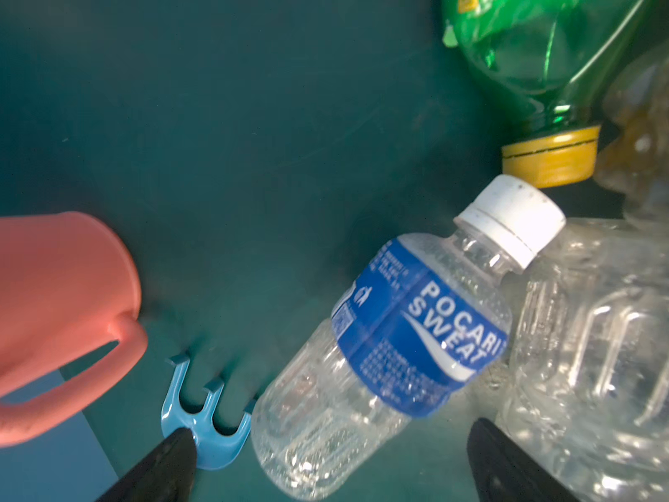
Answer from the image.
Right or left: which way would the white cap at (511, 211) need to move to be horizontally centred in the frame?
left
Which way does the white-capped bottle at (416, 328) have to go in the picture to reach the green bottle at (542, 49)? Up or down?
up
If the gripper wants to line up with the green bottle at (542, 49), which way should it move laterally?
right
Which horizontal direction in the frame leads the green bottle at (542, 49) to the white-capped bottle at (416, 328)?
left
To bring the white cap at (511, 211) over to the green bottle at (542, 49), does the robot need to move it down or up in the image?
up
